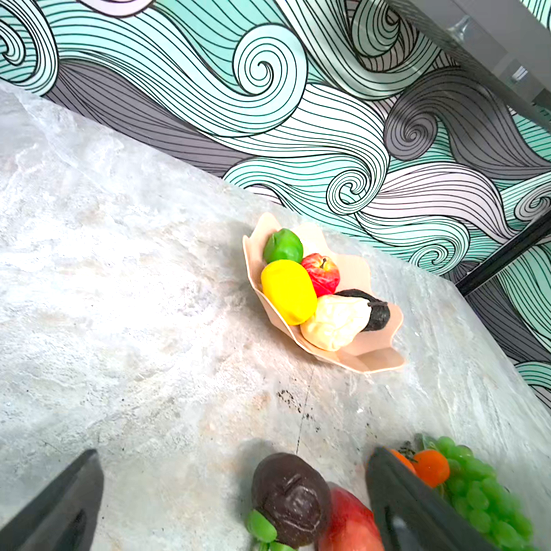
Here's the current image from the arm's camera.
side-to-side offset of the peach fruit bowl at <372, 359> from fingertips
Right: 17.4 centimeters.
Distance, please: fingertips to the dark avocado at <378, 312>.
35.7 centimeters.
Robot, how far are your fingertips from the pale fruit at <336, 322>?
29.8 centimeters.
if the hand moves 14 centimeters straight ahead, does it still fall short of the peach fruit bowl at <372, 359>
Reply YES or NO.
YES.
